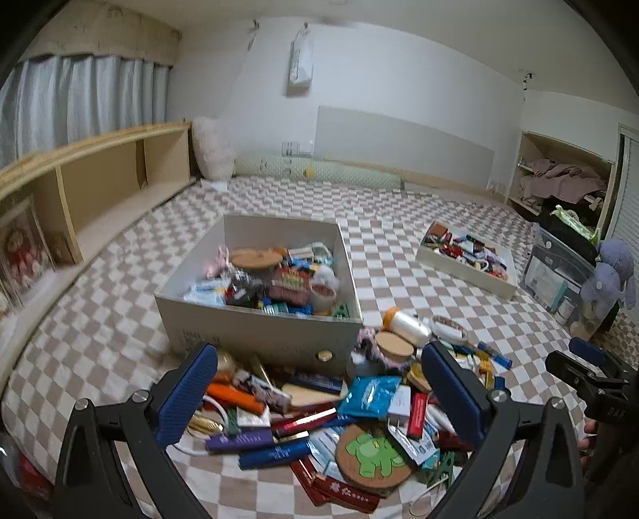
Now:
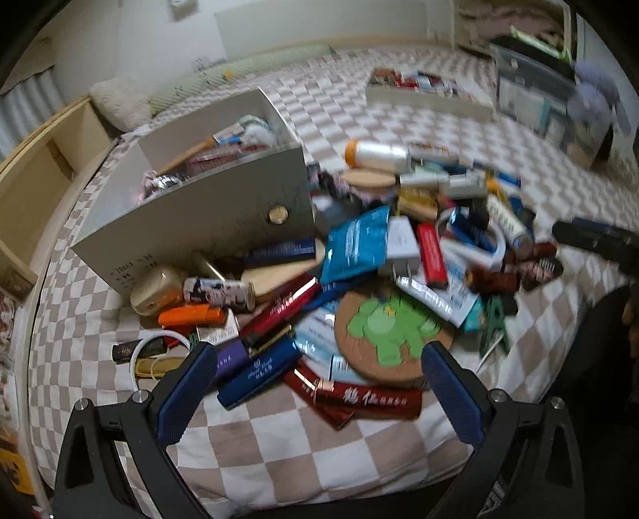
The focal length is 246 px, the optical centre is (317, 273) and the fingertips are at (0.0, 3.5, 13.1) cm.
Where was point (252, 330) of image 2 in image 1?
[281, 427]
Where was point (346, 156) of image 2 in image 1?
[384, 318]
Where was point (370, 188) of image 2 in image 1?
[393, 355]
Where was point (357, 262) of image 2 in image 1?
[367, 409]
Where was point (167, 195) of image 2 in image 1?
[253, 314]
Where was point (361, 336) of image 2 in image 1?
[353, 454]
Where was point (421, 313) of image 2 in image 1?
[396, 451]
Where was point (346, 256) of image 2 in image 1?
[361, 402]
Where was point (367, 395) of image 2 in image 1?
[344, 489]
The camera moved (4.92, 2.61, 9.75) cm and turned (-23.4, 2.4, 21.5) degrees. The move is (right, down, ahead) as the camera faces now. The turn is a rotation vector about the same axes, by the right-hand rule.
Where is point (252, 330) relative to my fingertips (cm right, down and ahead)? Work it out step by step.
Same point in image 1: (281, 427)
Lens distortion: too large to triangulate
Depth by eye ≈ 19.4 cm
Right of the camera ≈ -5.4 cm
Down from the camera ≈ 4.7 cm
Offset = (right, down, depth) − fingertips = (-5.4, 4.7, 19.4) − (0.0, 3.5, 13.1) = (-5.4, 1.2, 6.3) cm
Between the fingers? no
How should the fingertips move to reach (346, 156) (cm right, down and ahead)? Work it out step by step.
Same point in image 1: (384, 318)
Lens distortion: too large to triangulate
Depth by eye ≈ 30.4 cm
Right of the camera ≈ 3.9 cm
Down from the camera ≈ -15.9 cm
Offset = (right, down, depth) − fingertips = (3.9, -15.9, 30.4) − (0.0, 3.5, 13.1) = (3.9, -19.4, 17.3) cm
Between the fingers? no
